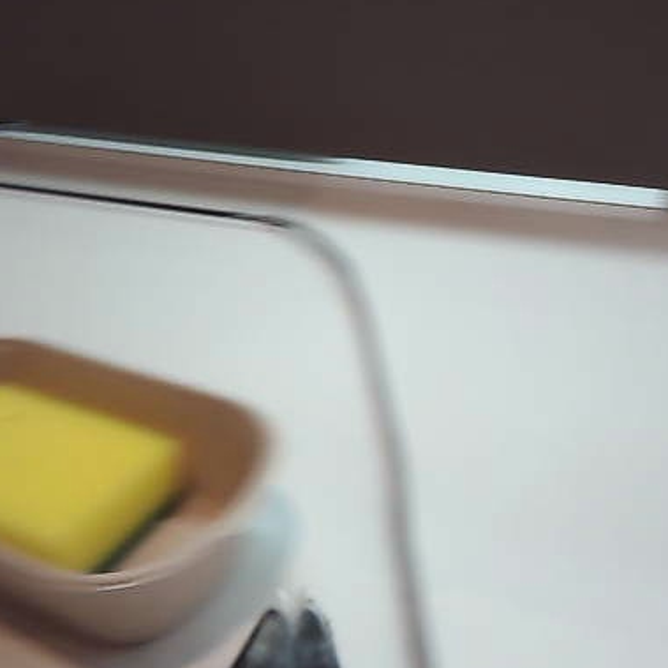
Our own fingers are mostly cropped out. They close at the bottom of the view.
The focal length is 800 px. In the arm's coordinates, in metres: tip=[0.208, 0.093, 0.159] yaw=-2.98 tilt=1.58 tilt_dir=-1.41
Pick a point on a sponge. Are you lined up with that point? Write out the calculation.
Sponge: at (51, 475)
Where the gripper would land if lowered vertically: below the picture
Gap right in the picture ≈ -0.119 m
Gap up in the picture ≈ 0.186 m
Picture right, in the arm's axes = (cos(yaw), sin(yaw)) = (cos(-2.98), sin(-2.98)) = (-0.987, -0.161)
Picture up, in the arm's axes = (-sin(yaw), cos(yaw)) = (0.161, -0.987)
Move = gap right × picture right + gap up × picture up = -0.119 × (-0.987, -0.161) + 0.186 × (0.161, -0.987) = (0.147, -0.164) m
New position = tip + move = (0.208, 0.093) + (0.147, -0.164) = (0.355, -0.071) m
Distance to move = √(0.147² + (-0.164)²) = 0.220 m
Lined up (within 0.02 m)? 0.220 ≥ 0.02, so no
